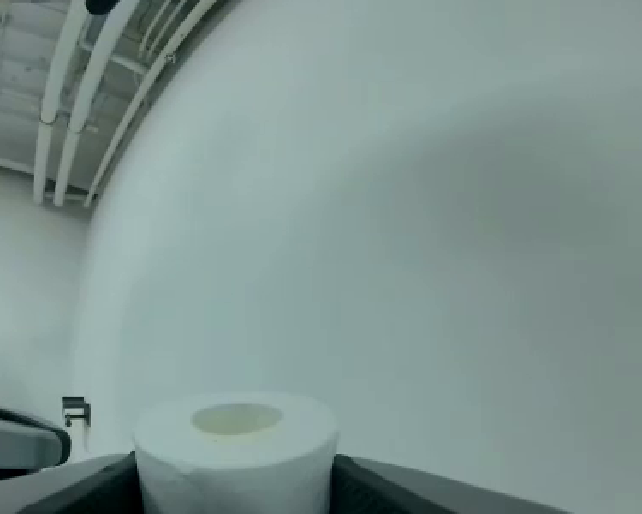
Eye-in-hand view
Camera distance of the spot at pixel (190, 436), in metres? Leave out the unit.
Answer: 0.056
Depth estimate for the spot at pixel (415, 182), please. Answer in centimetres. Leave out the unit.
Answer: 23.0
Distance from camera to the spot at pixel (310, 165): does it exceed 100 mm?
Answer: yes
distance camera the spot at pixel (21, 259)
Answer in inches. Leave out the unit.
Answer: 42.2
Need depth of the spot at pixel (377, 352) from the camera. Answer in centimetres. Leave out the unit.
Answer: 19.6
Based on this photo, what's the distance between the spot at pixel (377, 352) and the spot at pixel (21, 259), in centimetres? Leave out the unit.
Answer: 228.7
